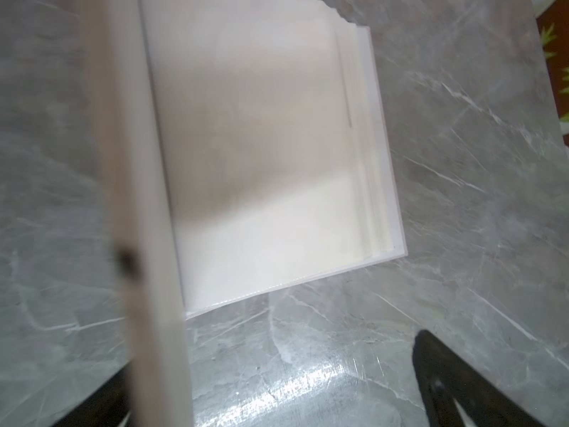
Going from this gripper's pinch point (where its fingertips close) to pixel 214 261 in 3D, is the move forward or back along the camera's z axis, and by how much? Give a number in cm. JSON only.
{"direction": "forward", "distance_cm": 11.2}

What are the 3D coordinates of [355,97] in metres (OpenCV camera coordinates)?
(0.076, -0.116, 0.252)

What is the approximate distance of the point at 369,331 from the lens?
24.1cm

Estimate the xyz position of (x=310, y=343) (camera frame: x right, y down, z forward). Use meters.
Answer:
(0.026, 0.115, 0.226)

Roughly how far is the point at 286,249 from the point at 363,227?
8.5 cm

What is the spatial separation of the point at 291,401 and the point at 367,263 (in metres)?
0.139

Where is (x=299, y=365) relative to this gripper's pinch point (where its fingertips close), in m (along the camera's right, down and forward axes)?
(0.011, 0.082, 0.127)

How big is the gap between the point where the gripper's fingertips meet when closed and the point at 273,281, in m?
0.123

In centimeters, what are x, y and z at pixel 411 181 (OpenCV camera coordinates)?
(14.4, -3.4, 26.4)

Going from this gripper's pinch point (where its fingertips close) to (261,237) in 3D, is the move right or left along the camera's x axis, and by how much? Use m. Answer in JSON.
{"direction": "left", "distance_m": 0.024}

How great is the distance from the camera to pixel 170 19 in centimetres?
21.5

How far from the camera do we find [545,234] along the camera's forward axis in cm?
31.0

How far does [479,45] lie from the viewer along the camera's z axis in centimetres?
30.2

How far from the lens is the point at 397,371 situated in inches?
9.70

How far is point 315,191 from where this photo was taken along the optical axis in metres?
0.232

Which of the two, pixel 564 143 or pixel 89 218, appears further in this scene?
pixel 564 143

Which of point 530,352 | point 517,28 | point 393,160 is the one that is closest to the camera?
point 393,160

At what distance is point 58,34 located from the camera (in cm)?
19.8

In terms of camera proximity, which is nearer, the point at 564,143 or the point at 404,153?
the point at 404,153

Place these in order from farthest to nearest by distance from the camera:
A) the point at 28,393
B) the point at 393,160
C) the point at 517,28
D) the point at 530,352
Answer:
the point at 517,28 > the point at 530,352 > the point at 393,160 > the point at 28,393

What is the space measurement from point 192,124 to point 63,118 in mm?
96

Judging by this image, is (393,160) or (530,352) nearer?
(393,160)

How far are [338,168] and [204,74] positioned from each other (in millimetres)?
148

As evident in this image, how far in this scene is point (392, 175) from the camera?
0.848 feet

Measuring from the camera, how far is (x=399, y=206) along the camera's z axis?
0.258 m

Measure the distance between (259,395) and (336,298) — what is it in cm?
10.5

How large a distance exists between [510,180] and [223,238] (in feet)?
1.202
